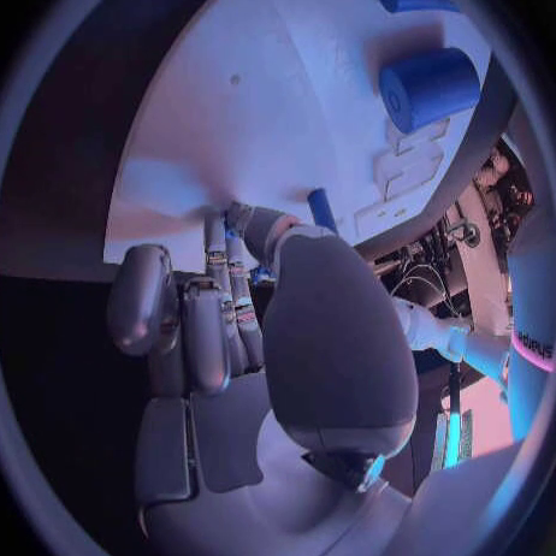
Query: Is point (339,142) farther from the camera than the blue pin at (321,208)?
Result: no
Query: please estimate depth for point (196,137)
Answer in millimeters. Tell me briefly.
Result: Point (196,137) lies at roughly 70 millimeters from the camera.
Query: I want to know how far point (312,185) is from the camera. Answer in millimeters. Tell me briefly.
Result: Measured from the camera, point (312,185) is 137 millimeters away.
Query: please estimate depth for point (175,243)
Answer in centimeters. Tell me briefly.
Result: The z-distance from the camera to point (175,243) is 14.8 centimeters.
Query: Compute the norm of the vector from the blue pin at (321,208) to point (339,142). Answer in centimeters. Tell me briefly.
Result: Taking depth into account, the blue pin at (321,208) and point (339,142) are 4.5 centimeters apart.
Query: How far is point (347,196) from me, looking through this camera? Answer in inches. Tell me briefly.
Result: The distance from the camera to point (347,196) is 6.5 inches.
